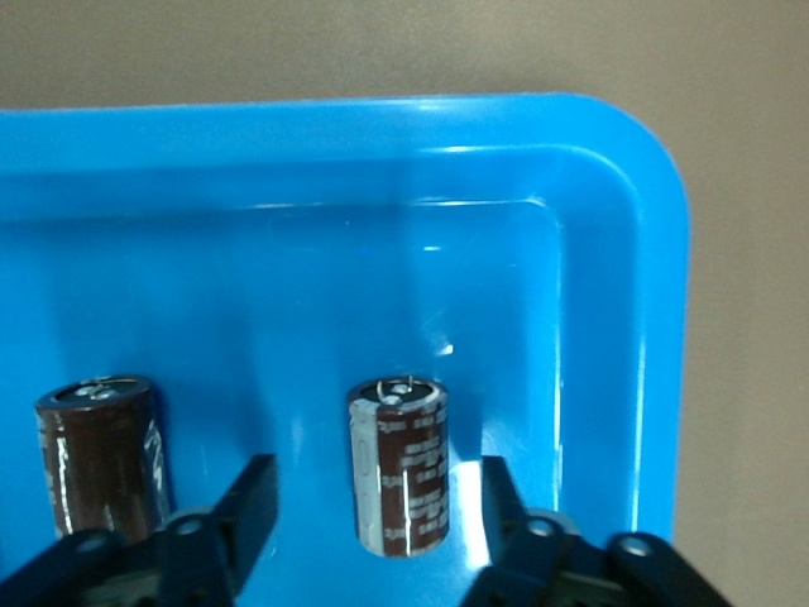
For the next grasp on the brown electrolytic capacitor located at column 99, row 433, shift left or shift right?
left
